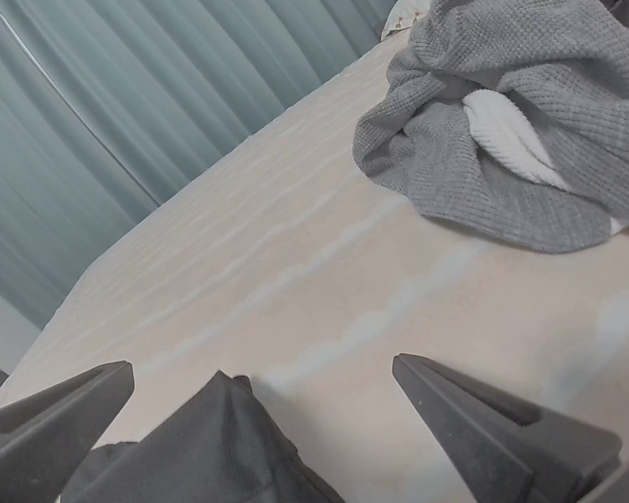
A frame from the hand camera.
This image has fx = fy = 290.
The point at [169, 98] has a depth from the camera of 102.0 cm.
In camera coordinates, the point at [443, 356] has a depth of 11.8 cm.
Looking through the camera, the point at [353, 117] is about 41.2 cm away.
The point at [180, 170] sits 118.7 cm from the camera.
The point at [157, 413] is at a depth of 17.4 cm.
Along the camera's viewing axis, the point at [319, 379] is 14.1 cm out.
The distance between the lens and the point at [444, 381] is 8.1 cm.
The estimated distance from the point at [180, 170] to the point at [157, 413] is 123.5 cm.
